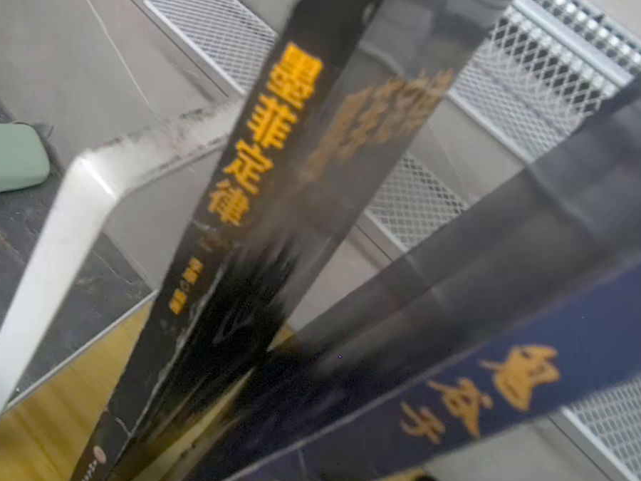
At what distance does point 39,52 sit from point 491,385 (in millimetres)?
625

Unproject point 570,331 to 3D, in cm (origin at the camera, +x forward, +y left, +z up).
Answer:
(8.4, -3.4, -1.2)

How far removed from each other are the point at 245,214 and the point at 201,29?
0.287 meters

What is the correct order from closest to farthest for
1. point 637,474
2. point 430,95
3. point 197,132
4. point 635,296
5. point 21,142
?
1. point 635,296
2. point 197,132
3. point 430,95
4. point 637,474
5. point 21,142

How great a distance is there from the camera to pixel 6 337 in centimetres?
11.1

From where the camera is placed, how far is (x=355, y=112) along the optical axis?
0.386ft

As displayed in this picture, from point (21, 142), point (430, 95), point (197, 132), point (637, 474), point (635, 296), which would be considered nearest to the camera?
point (635, 296)

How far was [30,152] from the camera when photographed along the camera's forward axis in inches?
19.19

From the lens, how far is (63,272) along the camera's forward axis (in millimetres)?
94

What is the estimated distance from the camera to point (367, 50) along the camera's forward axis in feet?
0.309

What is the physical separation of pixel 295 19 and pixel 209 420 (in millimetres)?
200

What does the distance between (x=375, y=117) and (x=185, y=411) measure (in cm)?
12.4

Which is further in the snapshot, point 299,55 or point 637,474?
point 637,474

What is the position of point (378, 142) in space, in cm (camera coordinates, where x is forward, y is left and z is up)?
(16.7, -1.6, 3.0)

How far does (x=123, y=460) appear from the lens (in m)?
0.158

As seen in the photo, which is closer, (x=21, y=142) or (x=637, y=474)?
(x=637, y=474)

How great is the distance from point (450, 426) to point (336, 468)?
0.093 ft

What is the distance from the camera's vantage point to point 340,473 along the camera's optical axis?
4.39 inches

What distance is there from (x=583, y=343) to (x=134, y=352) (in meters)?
0.101

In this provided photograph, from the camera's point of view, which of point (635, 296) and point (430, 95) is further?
point (430, 95)

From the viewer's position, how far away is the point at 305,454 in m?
0.114

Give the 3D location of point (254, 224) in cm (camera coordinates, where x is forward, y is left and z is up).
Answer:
(10.7, 1.5, 0.3)

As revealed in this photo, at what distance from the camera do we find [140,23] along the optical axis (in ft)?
1.528
